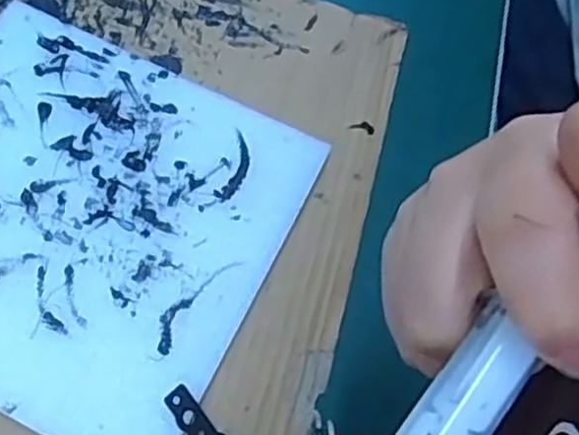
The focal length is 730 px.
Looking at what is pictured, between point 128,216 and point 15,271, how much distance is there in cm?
6.2

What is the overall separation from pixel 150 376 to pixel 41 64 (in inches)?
7.15

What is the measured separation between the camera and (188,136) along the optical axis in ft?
1.254

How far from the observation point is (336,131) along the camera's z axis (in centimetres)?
41.4

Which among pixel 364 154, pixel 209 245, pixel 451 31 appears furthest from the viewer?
pixel 451 31

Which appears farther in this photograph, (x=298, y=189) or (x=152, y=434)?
(x=298, y=189)

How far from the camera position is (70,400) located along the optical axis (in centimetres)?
31.5

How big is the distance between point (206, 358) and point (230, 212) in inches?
3.00

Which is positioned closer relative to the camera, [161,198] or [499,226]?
[499,226]

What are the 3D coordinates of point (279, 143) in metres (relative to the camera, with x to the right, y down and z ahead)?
(-0.006, -0.040, 0.391)

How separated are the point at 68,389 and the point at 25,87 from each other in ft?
0.541

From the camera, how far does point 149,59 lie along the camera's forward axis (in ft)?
1.317

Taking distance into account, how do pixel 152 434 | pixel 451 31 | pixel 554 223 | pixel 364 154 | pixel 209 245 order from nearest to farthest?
pixel 554 223
pixel 152 434
pixel 209 245
pixel 364 154
pixel 451 31

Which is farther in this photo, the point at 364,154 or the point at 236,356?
the point at 364,154

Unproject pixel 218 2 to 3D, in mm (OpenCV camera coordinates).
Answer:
(-43, -130, 435)

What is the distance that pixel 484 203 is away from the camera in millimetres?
182

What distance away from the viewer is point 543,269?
170 millimetres

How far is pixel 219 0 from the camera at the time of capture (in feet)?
1.429

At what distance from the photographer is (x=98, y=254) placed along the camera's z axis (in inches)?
13.63

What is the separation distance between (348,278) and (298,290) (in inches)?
1.08

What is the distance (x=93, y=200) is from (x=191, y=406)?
113mm

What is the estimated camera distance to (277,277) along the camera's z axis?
365mm

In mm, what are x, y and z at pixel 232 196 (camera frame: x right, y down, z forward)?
(-30, -11, 373)
